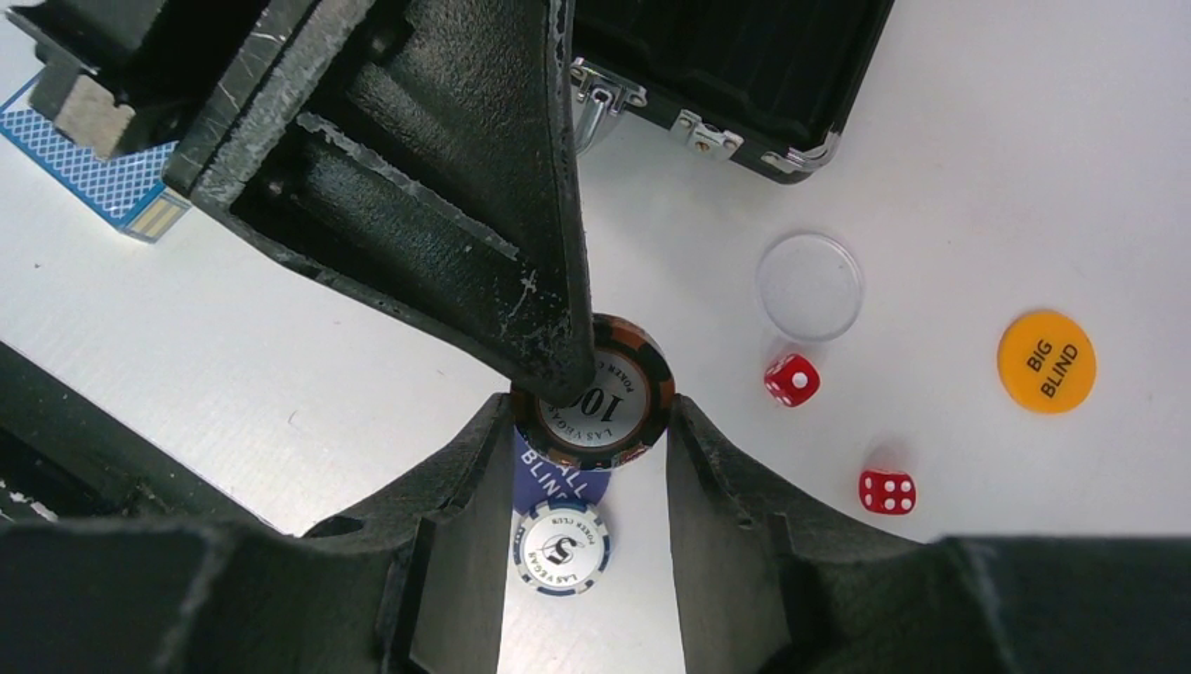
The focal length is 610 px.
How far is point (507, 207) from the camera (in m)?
0.112
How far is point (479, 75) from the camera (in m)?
0.101
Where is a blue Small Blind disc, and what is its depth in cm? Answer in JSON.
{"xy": [559, 482], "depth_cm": 25.8}
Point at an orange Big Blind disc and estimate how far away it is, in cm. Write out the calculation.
Location: (1047, 361)
Edge pixels: (1046, 309), (1046, 413)
Size in the image = 413 - 309 = 104 px
Physical size ≈ 5.0 cm
Distance from the camera = focal length · physical size / size in the image = 610 · 5.0 / 104 = 29.3 cm
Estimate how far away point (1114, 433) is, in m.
0.291
